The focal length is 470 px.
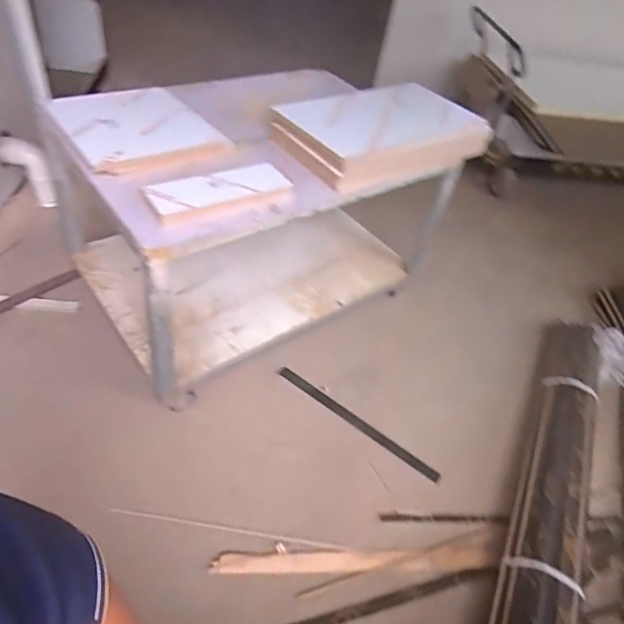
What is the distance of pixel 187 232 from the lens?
117.4cm

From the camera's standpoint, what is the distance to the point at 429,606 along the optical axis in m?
1.318

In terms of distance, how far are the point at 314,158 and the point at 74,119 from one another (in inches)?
28.40

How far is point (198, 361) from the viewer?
1.564m

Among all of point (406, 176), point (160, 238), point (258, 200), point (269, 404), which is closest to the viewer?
point (160, 238)

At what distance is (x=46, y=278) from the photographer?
1.980m

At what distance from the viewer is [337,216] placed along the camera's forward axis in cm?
197.5

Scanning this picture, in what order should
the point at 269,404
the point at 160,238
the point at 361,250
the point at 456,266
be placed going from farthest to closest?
the point at 456,266, the point at 361,250, the point at 269,404, the point at 160,238

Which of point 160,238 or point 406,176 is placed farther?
point 406,176

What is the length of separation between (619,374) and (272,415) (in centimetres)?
142.9

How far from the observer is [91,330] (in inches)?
75.40

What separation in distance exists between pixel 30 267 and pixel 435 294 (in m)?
1.744

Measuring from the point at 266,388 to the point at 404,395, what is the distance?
0.516 m

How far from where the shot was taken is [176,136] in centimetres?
150.8

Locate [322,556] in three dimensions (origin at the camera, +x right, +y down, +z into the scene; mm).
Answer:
(29, 714, 1384)

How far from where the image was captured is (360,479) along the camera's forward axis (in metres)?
1.652

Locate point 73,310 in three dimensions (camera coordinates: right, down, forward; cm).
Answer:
(-95.8, -0.7, 190.5)

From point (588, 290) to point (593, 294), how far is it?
0.037 m

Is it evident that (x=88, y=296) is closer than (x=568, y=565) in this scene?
No

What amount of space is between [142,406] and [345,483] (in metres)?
0.880

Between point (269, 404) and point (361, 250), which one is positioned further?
point (361, 250)

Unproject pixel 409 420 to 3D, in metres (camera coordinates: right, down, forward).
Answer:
(0.353, 0.393, 1.714)

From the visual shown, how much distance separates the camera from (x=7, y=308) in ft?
5.979
